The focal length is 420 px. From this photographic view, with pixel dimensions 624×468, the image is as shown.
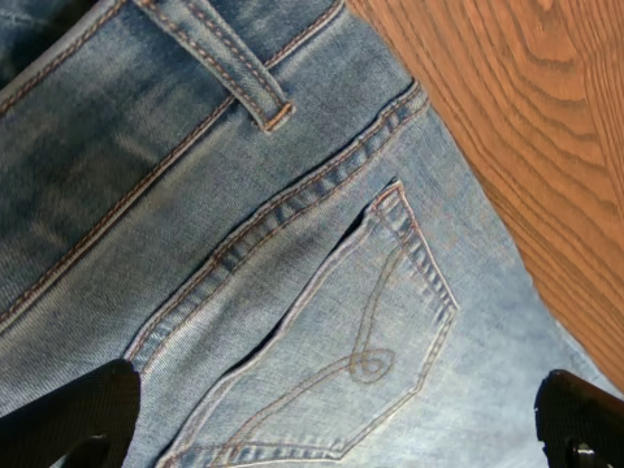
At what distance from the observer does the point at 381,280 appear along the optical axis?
0.208m

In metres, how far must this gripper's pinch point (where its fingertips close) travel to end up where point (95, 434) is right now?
0.048

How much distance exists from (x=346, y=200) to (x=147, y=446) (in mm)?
126

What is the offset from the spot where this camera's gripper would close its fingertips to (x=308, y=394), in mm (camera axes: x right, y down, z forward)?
(-7, 45, 113)

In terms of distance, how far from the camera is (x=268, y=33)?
14.2 centimetres

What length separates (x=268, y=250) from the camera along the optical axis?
6.66 inches

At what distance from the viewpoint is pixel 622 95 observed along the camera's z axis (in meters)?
0.247

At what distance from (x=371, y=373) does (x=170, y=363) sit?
0.365ft

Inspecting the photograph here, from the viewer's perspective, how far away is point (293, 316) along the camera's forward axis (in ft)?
0.608

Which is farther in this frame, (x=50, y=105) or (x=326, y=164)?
(x=326, y=164)

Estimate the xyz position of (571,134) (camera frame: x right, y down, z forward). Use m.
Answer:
(0.154, -0.059, 0.240)

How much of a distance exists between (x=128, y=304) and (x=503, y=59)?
19.3 cm

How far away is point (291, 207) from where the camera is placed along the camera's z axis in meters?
0.169

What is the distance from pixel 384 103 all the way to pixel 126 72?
0.311ft

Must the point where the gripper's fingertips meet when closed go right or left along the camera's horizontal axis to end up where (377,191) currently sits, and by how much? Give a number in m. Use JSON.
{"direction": "right", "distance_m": 0.024}

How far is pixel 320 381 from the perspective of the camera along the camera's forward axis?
20.9 cm

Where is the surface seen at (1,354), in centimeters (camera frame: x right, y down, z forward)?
(-9.6, 3.8, 13.7)

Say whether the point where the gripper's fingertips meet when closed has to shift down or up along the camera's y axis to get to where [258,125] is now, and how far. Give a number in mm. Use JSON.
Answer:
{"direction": "up", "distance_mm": 73}

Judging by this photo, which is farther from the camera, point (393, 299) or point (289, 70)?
point (393, 299)

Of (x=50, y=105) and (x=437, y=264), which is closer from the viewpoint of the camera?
(x=50, y=105)

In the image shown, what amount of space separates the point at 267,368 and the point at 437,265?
0.104 metres

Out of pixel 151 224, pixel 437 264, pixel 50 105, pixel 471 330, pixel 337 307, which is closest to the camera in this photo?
pixel 50 105

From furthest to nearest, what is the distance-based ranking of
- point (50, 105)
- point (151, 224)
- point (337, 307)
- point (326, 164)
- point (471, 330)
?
point (471, 330), point (337, 307), point (326, 164), point (151, 224), point (50, 105)

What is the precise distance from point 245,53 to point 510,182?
16.6 centimetres

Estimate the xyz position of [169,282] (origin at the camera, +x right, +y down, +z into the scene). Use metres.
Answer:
(-0.051, 0.018, 0.155)

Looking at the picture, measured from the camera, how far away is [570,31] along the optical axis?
0.676 feet

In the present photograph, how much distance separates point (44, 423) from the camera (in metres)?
0.069
